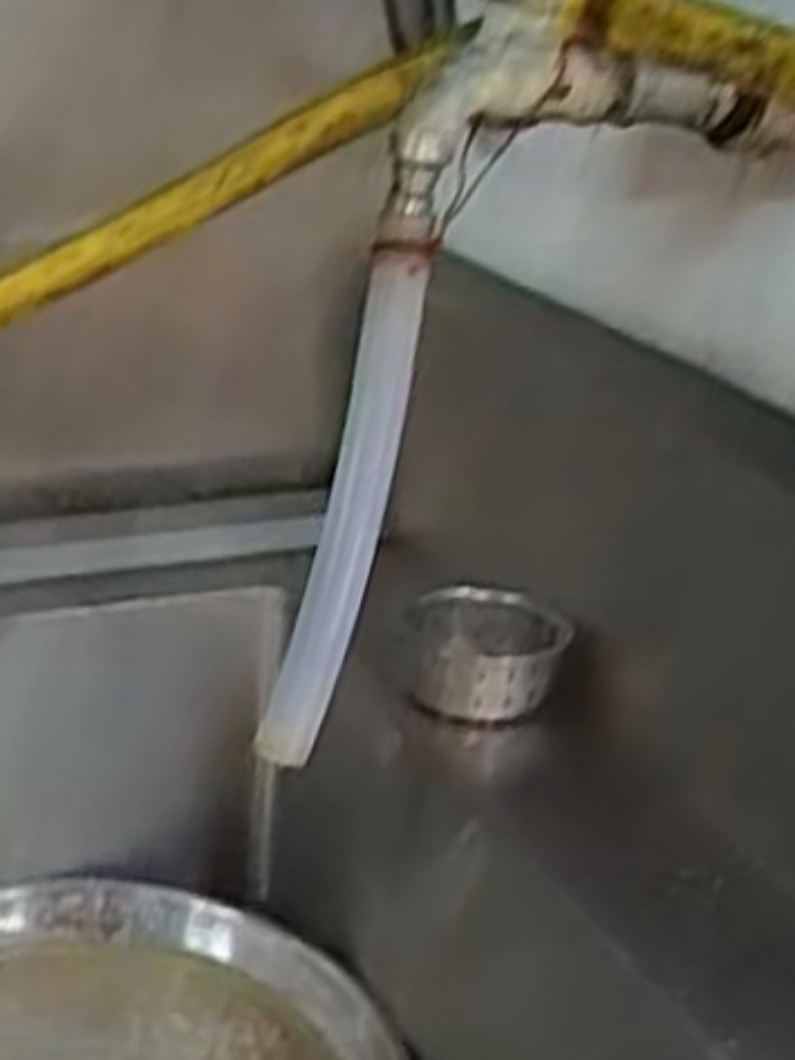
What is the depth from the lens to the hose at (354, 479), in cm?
53.8
